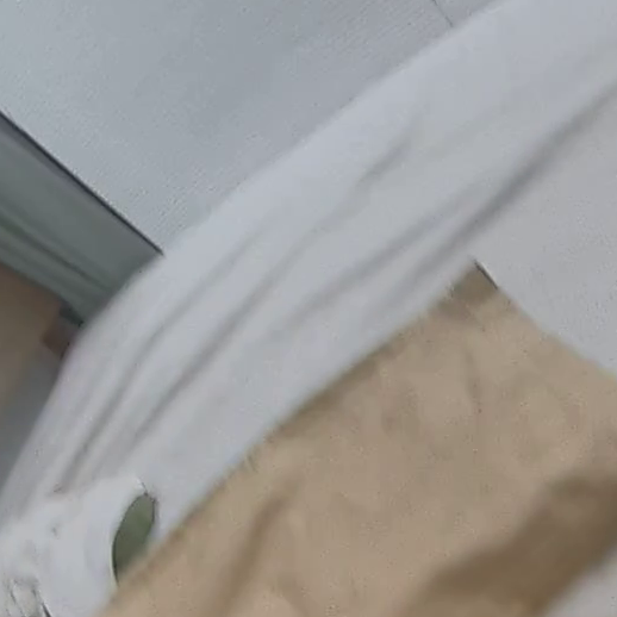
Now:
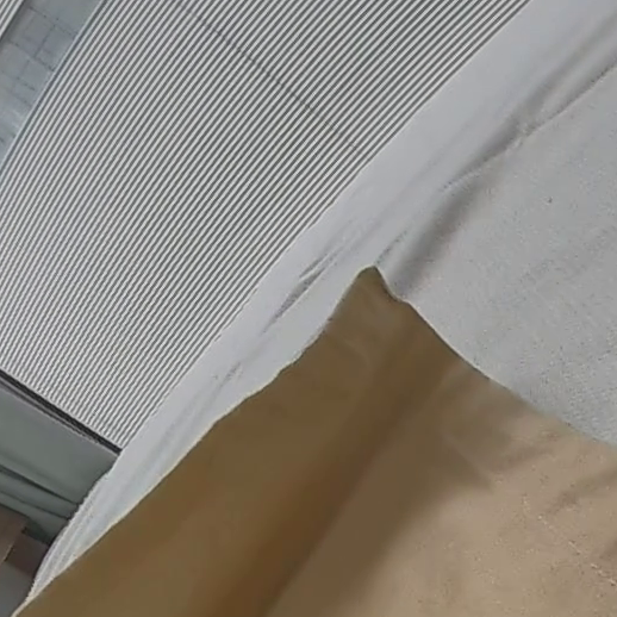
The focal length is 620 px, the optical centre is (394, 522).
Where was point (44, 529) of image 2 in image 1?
[77, 312]
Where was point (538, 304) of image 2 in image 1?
[571, 266]
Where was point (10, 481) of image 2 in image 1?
[52, 264]
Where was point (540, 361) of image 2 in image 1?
[566, 299]
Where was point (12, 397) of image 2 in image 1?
[66, 185]
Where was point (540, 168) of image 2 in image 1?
[590, 167]
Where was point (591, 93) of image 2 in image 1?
out of view
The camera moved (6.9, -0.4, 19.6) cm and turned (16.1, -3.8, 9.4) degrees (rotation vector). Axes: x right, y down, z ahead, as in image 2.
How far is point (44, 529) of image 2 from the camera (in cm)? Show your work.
In image 1: (77, 312)
Lens distortion: too large to triangulate
Depth ≈ 126.2 cm
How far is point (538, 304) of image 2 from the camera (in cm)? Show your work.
In image 1: (571, 266)
Lens distortion: too large to triangulate
Depth ≈ 17.3 cm
